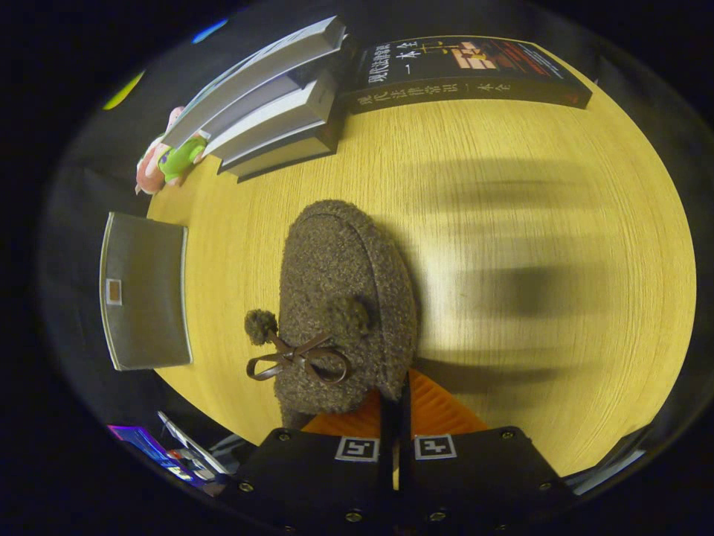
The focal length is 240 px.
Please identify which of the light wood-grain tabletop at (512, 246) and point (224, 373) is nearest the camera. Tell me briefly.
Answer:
Pretty sure it's the light wood-grain tabletop at (512, 246).
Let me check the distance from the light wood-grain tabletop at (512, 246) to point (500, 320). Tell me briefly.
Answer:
Estimated: 6 centimeters.
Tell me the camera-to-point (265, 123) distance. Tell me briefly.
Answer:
19 centimeters from the camera.
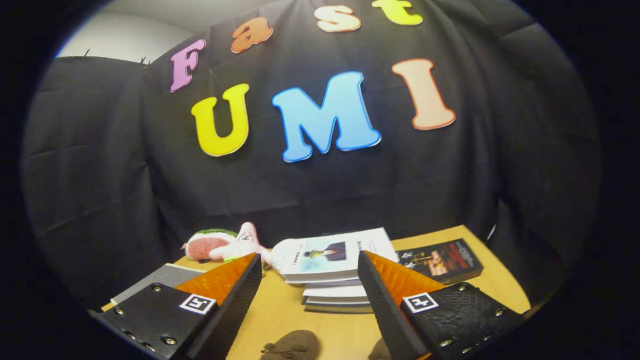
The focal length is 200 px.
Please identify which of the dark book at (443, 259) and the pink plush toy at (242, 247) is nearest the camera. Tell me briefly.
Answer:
Pretty sure it's the dark book.
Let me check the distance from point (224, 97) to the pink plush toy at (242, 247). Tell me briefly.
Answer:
Estimated: 72 centimeters.
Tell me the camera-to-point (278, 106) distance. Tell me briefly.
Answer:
71 centimeters from the camera.
